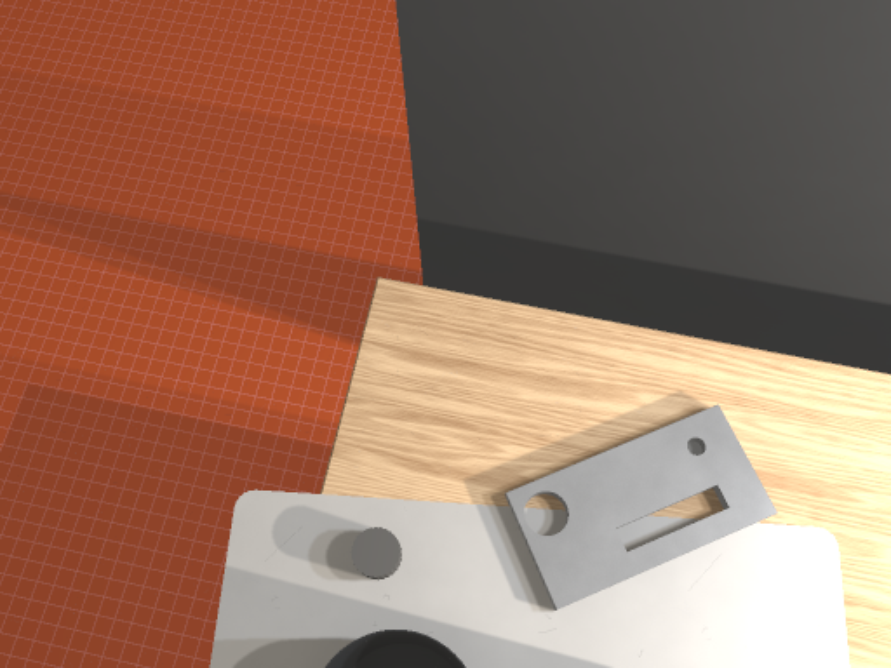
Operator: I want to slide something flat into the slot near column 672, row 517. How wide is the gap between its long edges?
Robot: ~2.0 cm
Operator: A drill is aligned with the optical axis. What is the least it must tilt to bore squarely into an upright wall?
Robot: ~69°
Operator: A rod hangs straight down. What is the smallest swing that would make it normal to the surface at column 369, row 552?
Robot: ~0°
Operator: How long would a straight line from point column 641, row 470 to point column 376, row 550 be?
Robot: ~21.6 cm
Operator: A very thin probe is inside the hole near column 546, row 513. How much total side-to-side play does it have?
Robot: ~3.5 cm
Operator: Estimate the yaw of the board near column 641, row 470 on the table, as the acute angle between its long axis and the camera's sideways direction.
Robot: ~22°
